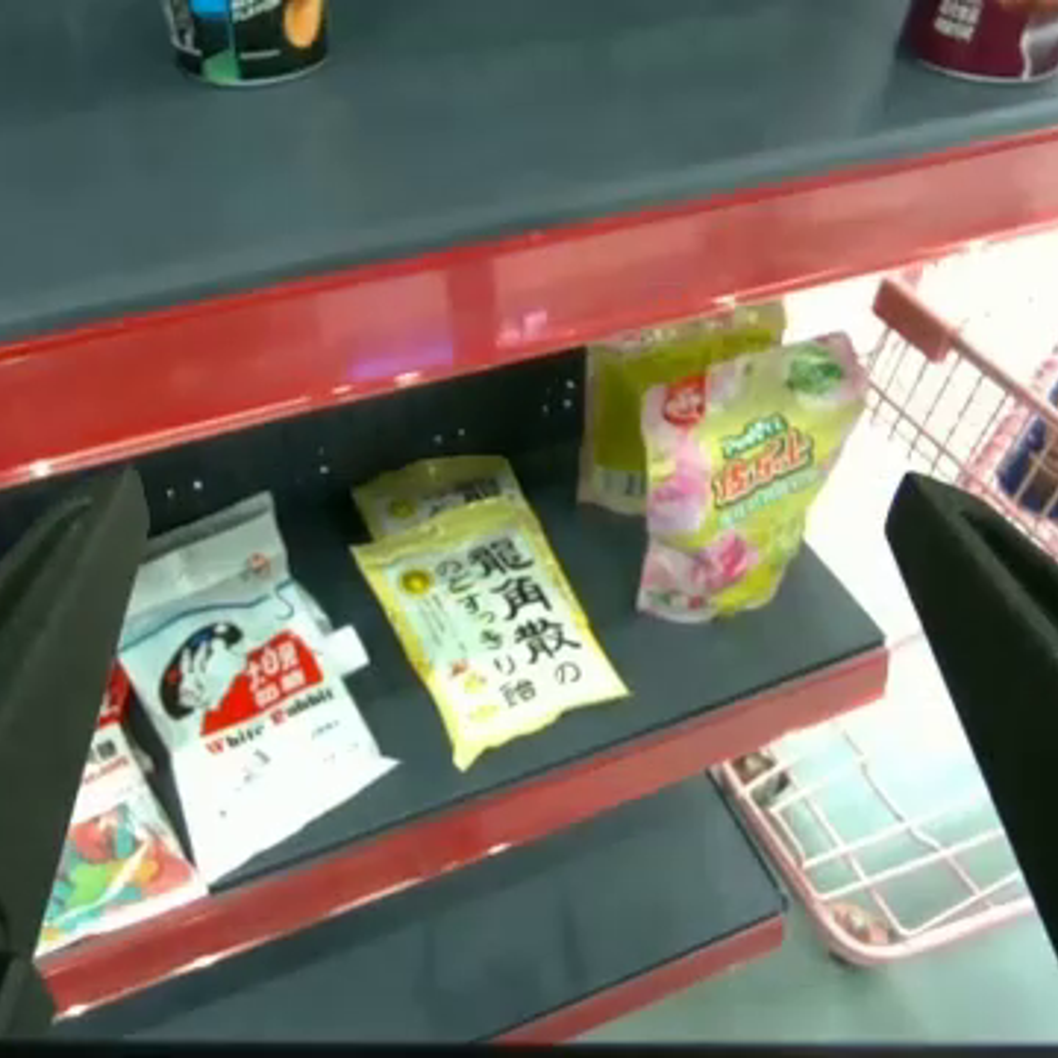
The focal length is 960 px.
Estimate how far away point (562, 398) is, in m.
0.802
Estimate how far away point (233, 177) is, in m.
0.325
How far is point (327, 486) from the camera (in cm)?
77.3
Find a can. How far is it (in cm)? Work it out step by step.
Location: (248, 42)
Endpoints: (174, 42), (324, 42)
Apparent size = 324 - 174 = 150 px
Physical size ≈ 5.9 cm
Distance from the camera = focal length · physical size / apparent size = 960 · 5.9 / 150 = 37.8 cm
